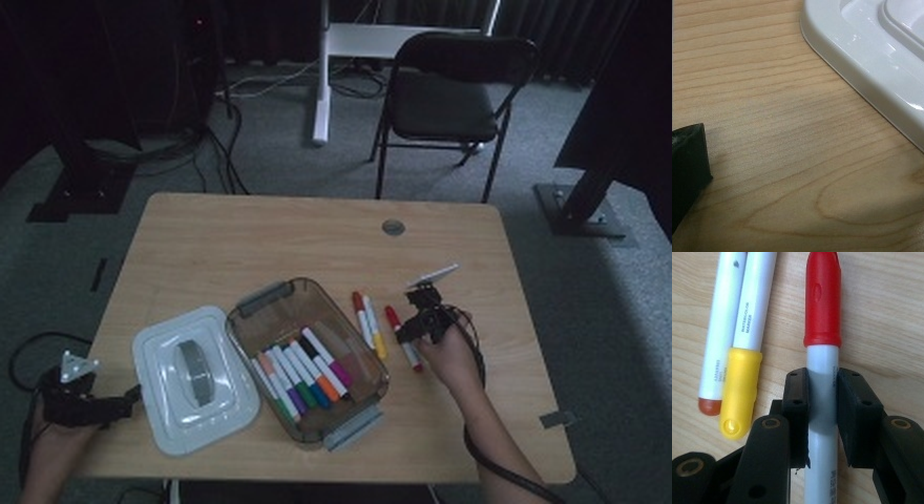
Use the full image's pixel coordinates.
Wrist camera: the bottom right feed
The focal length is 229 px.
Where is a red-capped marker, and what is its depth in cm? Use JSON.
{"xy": [822, 304], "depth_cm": 8.8}
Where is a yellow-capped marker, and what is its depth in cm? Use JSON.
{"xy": [740, 382], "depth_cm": 11.5}
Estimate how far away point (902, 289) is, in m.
0.111
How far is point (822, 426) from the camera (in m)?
0.091
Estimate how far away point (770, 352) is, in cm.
12.7
